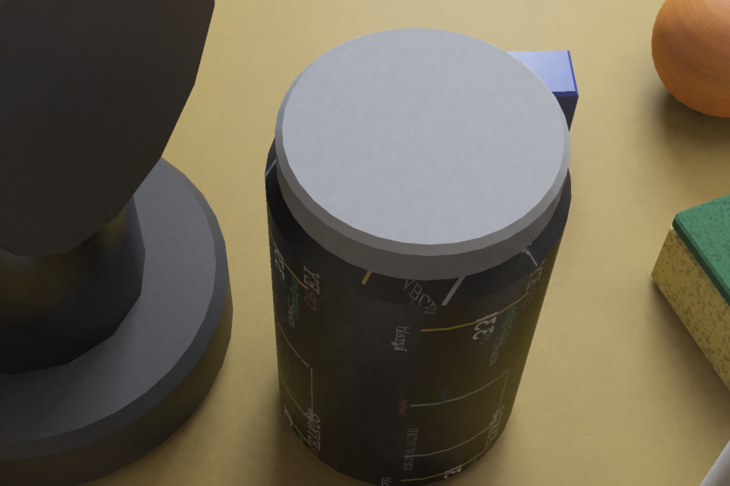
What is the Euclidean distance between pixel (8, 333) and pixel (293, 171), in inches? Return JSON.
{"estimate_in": 5}
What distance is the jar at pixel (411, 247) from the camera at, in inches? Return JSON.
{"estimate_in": 11}
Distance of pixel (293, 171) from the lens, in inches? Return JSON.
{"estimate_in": 12}
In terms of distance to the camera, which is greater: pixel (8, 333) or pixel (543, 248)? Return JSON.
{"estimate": "pixel (8, 333)"}
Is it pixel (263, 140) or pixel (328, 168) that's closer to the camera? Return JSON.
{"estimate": "pixel (328, 168)"}
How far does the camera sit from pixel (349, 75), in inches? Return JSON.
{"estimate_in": 12}
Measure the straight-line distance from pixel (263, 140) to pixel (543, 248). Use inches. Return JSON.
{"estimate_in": 8}
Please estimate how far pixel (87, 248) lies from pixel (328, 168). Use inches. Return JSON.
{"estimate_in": 4}
